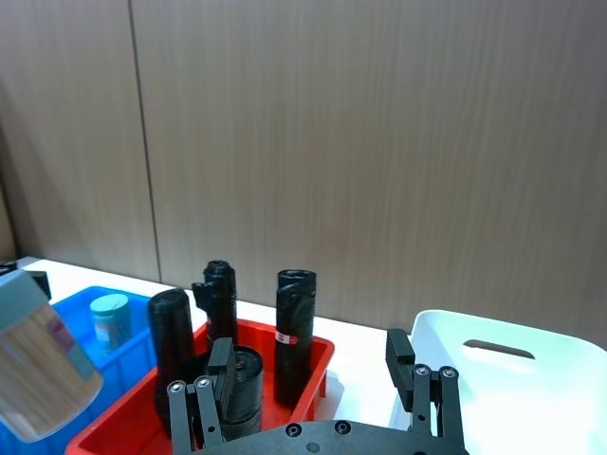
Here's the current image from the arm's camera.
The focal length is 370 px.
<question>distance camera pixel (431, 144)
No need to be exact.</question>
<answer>51 cm</answer>
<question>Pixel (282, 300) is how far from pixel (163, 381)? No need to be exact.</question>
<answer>15 cm</answer>
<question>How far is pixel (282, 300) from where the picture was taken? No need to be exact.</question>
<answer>42 cm</answer>
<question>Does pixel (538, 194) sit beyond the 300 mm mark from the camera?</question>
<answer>yes</answer>
